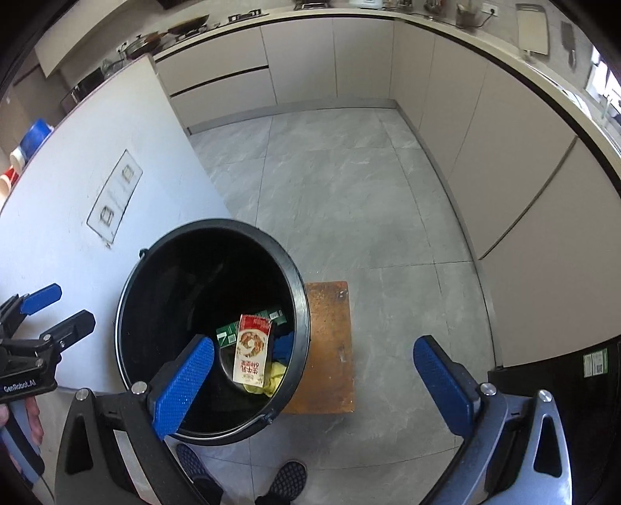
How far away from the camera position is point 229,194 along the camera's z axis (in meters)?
1.20

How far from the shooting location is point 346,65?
45.00 inches

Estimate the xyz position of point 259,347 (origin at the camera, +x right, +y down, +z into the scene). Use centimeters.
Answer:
(-8.2, 12.0, 34.4)

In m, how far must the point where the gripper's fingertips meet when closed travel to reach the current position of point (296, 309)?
0.08

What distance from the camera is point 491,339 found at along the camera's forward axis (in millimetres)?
754

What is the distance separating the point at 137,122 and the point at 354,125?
1378 mm

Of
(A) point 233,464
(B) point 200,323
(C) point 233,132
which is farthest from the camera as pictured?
(C) point 233,132

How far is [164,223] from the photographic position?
0.49 m

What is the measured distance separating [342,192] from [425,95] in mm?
753

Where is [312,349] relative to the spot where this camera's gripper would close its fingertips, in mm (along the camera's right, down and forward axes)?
(-2, 112, 290)

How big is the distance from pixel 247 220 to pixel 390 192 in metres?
0.72

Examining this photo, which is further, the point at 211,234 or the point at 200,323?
the point at 200,323

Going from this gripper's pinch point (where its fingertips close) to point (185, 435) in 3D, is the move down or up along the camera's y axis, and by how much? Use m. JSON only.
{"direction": "down", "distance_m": 0.115}

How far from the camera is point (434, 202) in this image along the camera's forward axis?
105.6cm

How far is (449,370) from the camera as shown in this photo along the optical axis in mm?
74

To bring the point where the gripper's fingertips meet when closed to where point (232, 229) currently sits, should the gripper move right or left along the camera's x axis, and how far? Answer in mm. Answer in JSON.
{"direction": "left", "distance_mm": 89}

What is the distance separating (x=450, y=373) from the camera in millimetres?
72

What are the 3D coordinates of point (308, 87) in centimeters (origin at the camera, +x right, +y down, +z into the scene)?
(-3.0, -126.4, 131.6)

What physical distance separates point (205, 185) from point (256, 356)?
611 mm

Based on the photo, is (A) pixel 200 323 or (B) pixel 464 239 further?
(B) pixel 464 239

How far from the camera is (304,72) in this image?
47.26 inches

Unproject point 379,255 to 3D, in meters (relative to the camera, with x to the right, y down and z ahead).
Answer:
(0.275, -0.056, 0.967)

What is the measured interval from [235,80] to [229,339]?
168.1 centimetres

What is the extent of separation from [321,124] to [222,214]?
103.5 cm

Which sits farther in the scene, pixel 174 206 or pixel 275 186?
pixel 275 186

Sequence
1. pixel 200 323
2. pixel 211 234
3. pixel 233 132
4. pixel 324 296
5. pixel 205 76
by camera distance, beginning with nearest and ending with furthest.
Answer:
pixel 211 234, pixel 200 323, pixel 324 296, pixel 205 76, pixel 233 132

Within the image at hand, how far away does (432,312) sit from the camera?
841mm
